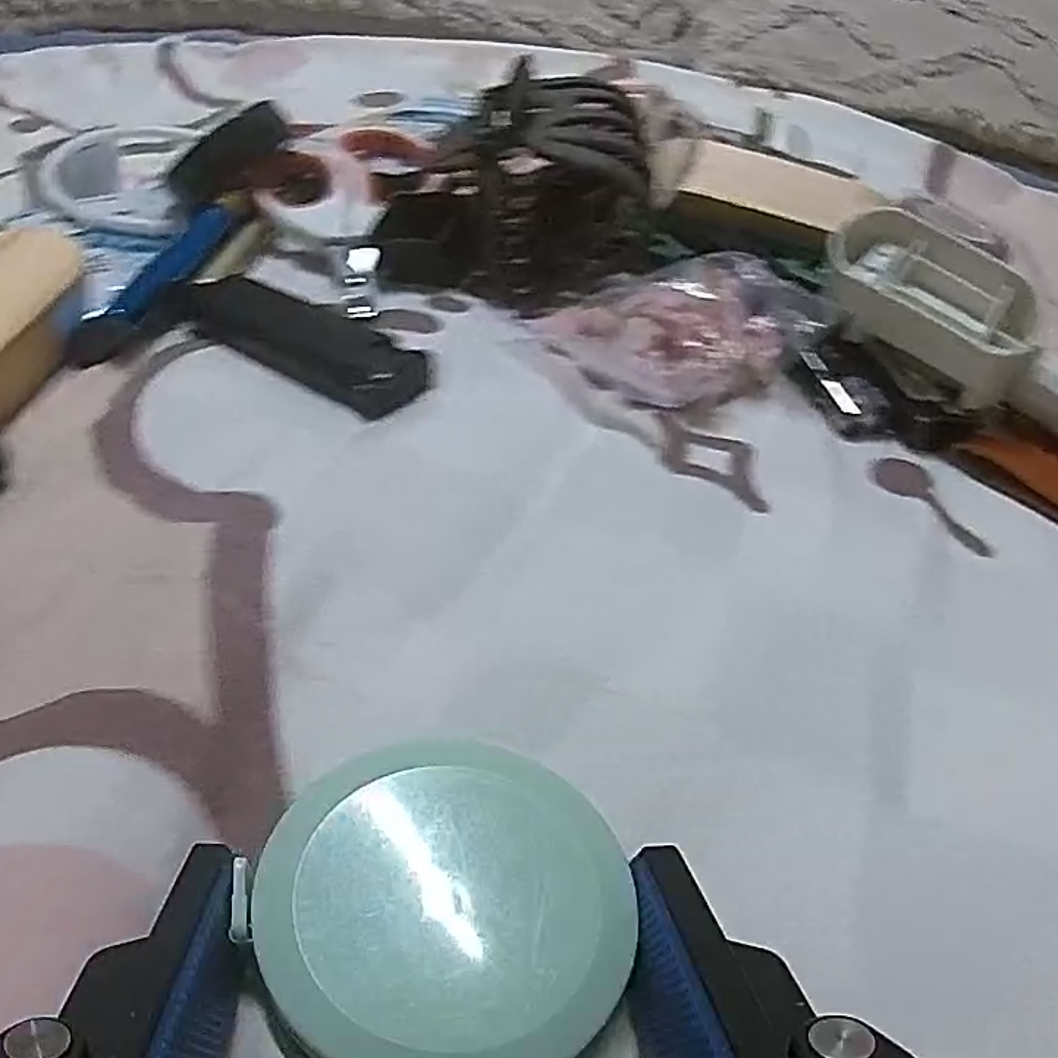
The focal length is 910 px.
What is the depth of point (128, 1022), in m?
0.079
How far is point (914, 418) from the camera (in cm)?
20.5
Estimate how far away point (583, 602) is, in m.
0.162
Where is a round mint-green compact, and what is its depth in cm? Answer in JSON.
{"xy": [442, 901], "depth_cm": 10.6}
